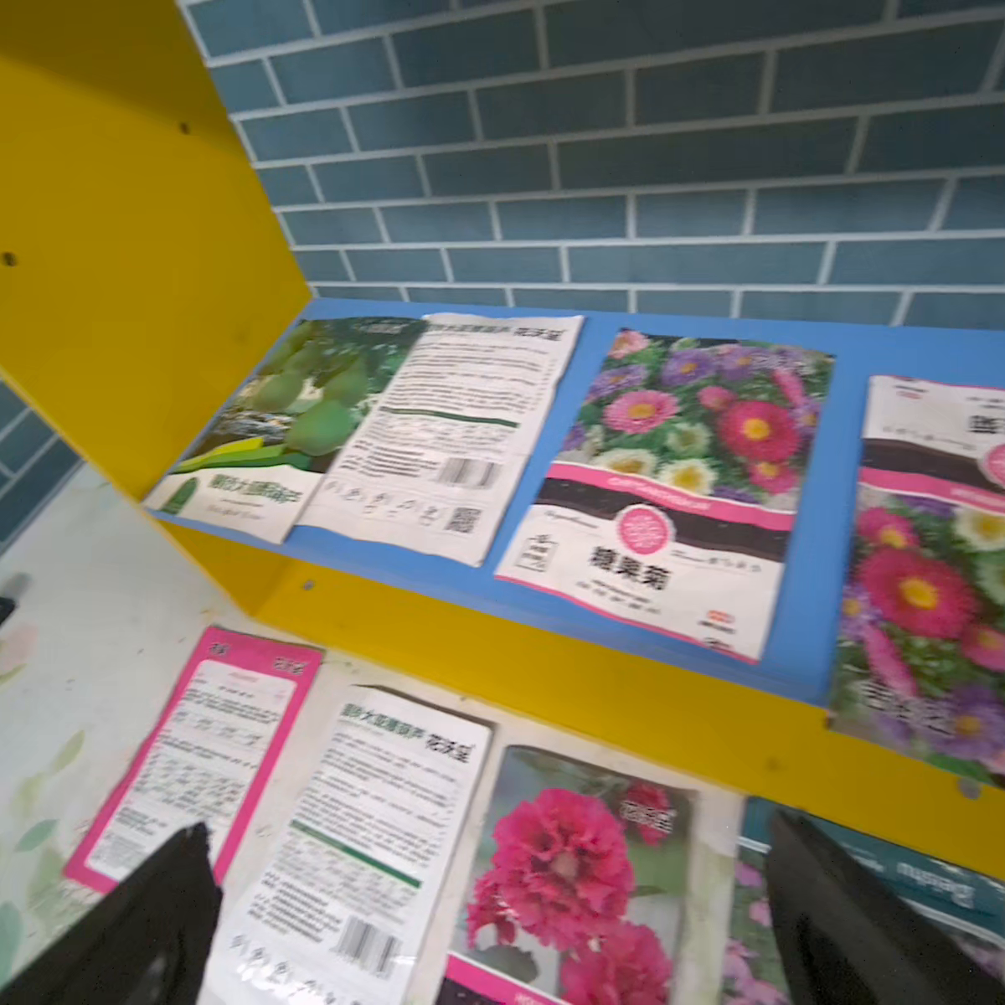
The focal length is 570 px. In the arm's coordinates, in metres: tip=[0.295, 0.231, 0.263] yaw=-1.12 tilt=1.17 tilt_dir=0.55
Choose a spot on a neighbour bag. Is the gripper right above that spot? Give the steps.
Neighbour bag: pixel (646, 487)
Going straight down, the gripper lands at: (587, 968)
Error right in the picture ~ 0.057 m
Error up in the picture ~ 0.160 m
Picture right, in the arm's axes = (cos(yaw), sin(yaw)) = (cos(-1.12), sin(-1.12)) = (0.436, -0.900)
Picture up, in the arm's axes = (-sin(yaw), cos(yaw)) = (0.900, 0.436)
Move = error right * picture right + error up * picture up = 0.057 * (0.436, -0.900) + 0.160 * (0.900, 0.436) = (0.169, 0.018) m
Target = tip + move = (0.295, 0.231) + (0.169, 0.018) = (0.464, 0.249) m
Distance to move = sqrt(0.169**2 + 0.018**2) = 0.170 m
Lined up (within 0.02 m)? 0.170 >= 0.02, so no
